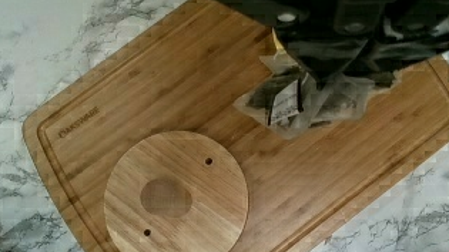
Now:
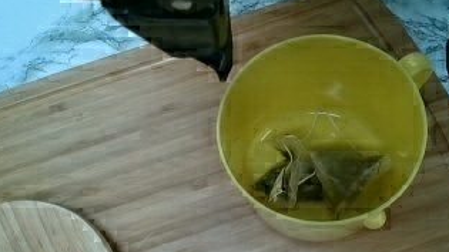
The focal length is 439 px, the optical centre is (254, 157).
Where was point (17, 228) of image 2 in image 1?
[158, 152]
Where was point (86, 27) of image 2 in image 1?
[116, 9]
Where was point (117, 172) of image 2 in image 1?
[197, 101]
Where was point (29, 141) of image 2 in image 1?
[125, 101]
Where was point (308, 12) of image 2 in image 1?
out of view
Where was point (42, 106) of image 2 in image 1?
[121, 75]
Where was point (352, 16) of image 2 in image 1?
out of view
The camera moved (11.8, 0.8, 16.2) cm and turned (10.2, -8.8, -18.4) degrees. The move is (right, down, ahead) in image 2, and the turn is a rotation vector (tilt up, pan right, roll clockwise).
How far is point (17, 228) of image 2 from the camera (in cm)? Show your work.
Match in image 1: (158, 152)
Lens distortion: small
With the camera's turn undone = (158, 152) rotated by (-10.2, 8.8, 18.4) degrees = (219, 210)
Shift in x = 219 − 17 = 202 px
Pixels from centre = 219 − 254 = -35 px
Depth = (focal length × move right − pixels from centre × move ahead) / shift = (439 × 11.8 − (-35) × 16.2) / 202 = (5180.2 − (-567)) / 202 = 5747.2 / 202 = 28.5 cm
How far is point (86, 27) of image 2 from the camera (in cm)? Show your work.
Match in image 1: (116, 9)
Lens distortion: small
With the camera's turn undone = (116, 9) rotated by (-10.2, 8.8, 18.4) degrees = (228, 71)
Shift in x = 228 − 86 = 142 px
Pixels from centre = 228 − 254 = -26 px
Depth = (focal length × move right − pixels from centre × move ahead) / shift = (439 × 11.8 − (-26) × 16.2) / 142 = (5180.2 − (-421.2)) / 142 = 5601.4 / 142 = 39.4 cm
